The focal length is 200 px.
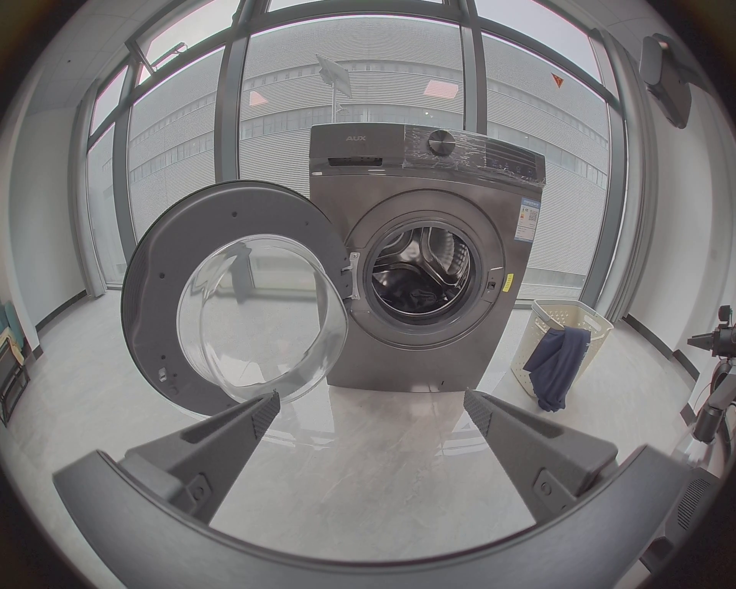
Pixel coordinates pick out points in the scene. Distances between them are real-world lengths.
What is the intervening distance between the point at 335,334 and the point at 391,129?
44.8 centimetres

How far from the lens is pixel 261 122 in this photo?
90.0 centimetres

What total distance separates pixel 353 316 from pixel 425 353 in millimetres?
260

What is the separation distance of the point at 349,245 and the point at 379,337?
28.6cm

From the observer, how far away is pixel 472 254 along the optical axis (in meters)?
0.468

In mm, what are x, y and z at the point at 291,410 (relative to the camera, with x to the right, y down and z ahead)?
(-274, 415, 623)

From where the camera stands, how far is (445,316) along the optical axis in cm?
57.7

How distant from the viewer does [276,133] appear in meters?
0.938

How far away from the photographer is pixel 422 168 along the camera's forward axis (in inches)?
15.07

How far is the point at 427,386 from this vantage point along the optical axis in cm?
68.4

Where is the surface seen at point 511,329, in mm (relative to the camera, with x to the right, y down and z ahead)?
(910, 225, 1090)

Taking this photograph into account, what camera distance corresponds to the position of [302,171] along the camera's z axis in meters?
1.047

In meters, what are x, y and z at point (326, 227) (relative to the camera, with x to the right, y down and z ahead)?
(-0.081, -0.130, 0.375)

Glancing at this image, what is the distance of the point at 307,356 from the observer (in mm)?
395

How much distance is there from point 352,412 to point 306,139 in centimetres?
139.9

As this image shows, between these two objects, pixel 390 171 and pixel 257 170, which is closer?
pixel 390 171

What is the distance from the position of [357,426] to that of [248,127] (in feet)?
5.575

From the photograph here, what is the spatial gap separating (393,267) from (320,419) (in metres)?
0.607

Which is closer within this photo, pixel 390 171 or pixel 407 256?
pixel 390 171

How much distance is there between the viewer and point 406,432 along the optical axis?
569 millimetres

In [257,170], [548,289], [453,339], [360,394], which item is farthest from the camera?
[548,289]

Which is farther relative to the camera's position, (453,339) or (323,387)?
(323,387)

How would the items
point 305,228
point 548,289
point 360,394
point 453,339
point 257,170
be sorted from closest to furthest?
point 305,228 < point 453,339 < point 360,394 < point 257,170 < point 548,289
